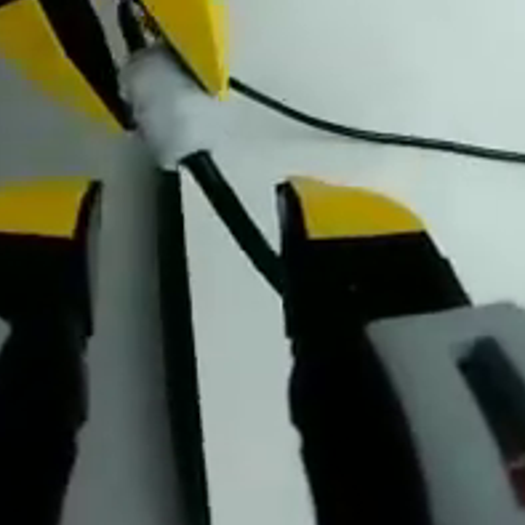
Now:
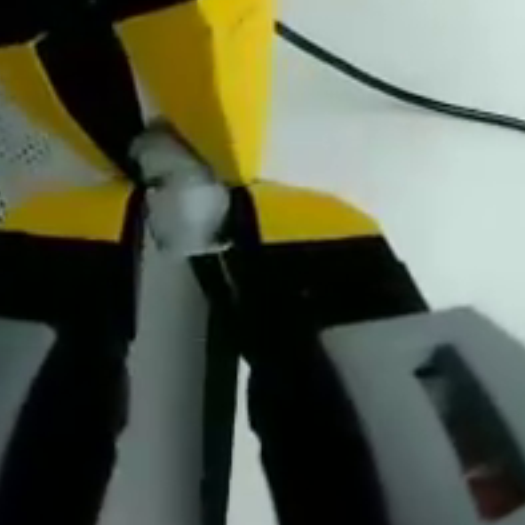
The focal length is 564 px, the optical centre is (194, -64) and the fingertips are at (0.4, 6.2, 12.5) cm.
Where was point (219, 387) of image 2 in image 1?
[183, 388]
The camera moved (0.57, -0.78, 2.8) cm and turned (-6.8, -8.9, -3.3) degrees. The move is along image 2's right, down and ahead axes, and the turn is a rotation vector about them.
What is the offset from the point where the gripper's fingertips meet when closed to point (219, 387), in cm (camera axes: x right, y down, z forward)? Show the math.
In image 1: (183, 388)
Lens distortion: too large to triangulate
Depth by eye ≈ 21.6 cm
Right of the camera ≈ 1.3 cm
Down from the camera ≈ 22.7 cm
Offset = (right, down, depth) − fingertips = (1.3, 22.7, 21.6) − (0.4, 6.2, 12.5) = (0.9, 16.5, 9.1) cm
Between the fingers? no
